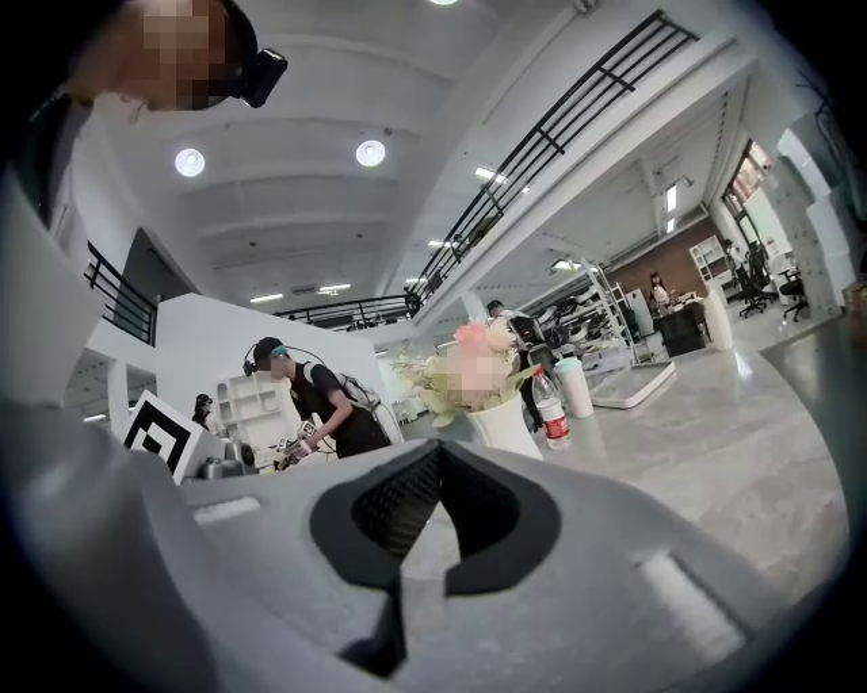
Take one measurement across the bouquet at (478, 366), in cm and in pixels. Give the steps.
Real size ≈ 13.8 cm
Opposite edges: (419, 395), (513, 350)
Size in the image = √((513 − 419)² + (395 − 350)²) = 104 px
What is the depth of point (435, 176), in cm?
400.2
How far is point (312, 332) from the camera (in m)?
3.41
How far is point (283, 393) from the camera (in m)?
2.73
